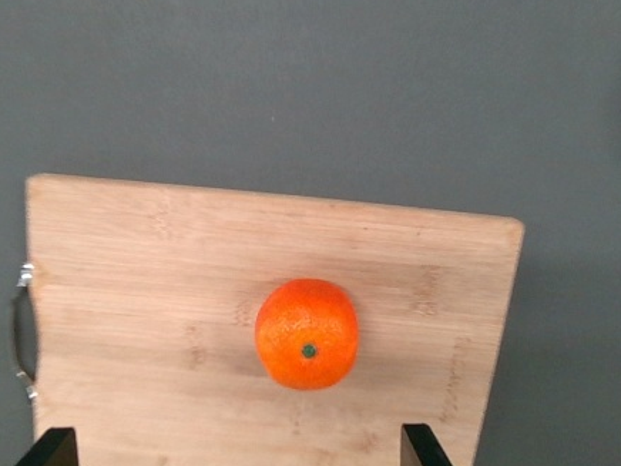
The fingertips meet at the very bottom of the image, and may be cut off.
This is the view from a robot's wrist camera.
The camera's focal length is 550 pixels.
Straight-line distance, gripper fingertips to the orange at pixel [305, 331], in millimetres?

about 164 mm

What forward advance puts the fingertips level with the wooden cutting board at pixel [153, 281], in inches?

about 8.6 in

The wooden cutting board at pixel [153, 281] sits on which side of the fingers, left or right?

left

